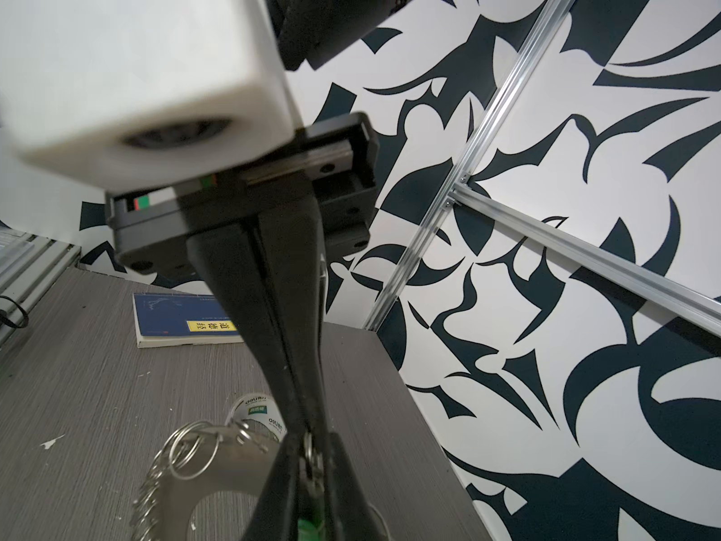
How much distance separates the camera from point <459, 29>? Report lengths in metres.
I'd say 0.63 metres.
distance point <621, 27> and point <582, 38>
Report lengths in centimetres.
The distance is about 6 centimetres.
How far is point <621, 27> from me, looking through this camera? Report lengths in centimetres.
Close to 58 centimetres.
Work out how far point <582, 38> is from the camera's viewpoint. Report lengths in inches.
25 inches or so.
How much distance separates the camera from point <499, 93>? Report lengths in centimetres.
Estimated at 72 centimetres.
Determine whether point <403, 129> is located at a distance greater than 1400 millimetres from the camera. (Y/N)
N.
